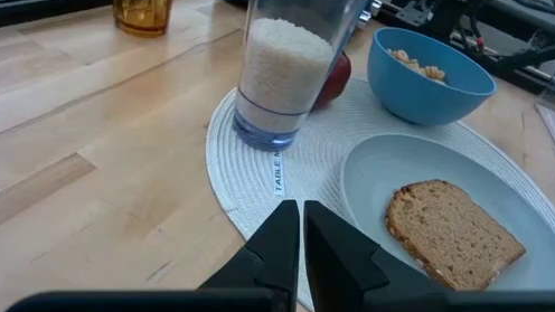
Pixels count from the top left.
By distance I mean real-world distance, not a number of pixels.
Let me check the distance from pixel 329,223 to pixel 350,253. Tell me briefly. Answer: 1.6cm or so.
What's the depth to pixel 429,55? Answer in a sentence. Answer: It's roughly 47.5cm from the lens.
how far between pixel 429,55 and pixel 10,8
Tell me briefly. Answer: About 48.1cm, straight-line.
For this image, determine the depth of pixel 329,223. Tell me briefly. Answer: 8.7cm from the camera.
